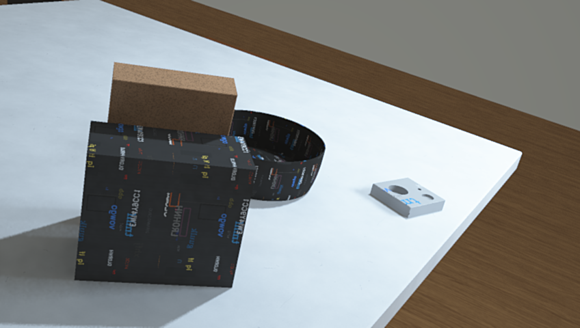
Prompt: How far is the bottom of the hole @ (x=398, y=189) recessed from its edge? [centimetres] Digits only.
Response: 0.8

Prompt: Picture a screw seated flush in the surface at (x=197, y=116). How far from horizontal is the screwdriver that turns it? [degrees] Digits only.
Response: 11

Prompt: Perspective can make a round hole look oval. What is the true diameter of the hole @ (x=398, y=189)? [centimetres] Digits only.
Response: 2.3

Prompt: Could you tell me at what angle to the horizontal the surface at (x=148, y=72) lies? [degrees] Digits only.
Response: 11

